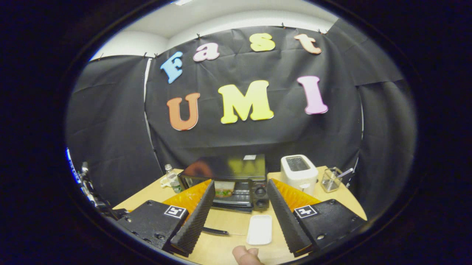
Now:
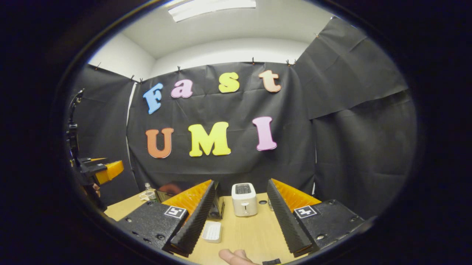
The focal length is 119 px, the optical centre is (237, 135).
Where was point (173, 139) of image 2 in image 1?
[200, 105]
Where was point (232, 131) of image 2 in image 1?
[274, 91]
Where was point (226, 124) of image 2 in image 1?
[266, 83]
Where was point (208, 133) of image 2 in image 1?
[243, 94]
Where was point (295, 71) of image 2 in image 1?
[330, 40]
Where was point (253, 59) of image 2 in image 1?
[282, 24]
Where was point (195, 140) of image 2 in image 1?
[228, 103]
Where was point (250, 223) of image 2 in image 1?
hidden
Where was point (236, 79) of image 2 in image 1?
[270, 39]
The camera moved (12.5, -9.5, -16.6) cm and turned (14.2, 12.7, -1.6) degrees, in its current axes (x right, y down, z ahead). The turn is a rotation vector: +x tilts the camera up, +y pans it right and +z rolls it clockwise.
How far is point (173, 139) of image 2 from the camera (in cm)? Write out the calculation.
In image 1: (200, 105)
Lens distortion: too large to triangulate
Depth ≈ 94.0 cm
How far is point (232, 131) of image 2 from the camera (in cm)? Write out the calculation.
In image 1: (274, 91)
Lens distortion: too large to triangulate
Depth ≈ 96.0 cm
